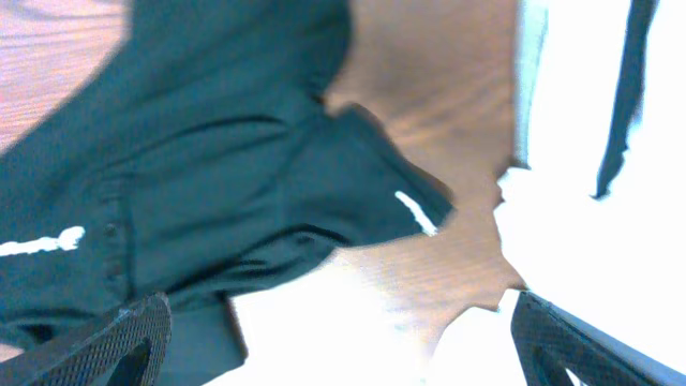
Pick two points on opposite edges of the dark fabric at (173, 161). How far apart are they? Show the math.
Physical size: about 29.5 cm
Opposite edges: (120, 50), (236, 294)
Size in the image = sqrt((236 - 120)^2 + (294 - 50)^2) = 270 px
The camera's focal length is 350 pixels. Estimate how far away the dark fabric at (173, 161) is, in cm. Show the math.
Distance = focal length * physical size / size in the image = 350 * 29.5 / 270 = 38.2 cm
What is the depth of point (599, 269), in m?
0.287
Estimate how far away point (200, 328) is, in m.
0.333
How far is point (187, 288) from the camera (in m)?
0.344
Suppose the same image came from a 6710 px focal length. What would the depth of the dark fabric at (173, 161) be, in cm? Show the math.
Distance = focal length * physical size / size in the image = 6710 * 29.5 / 270 = 733.1 cm
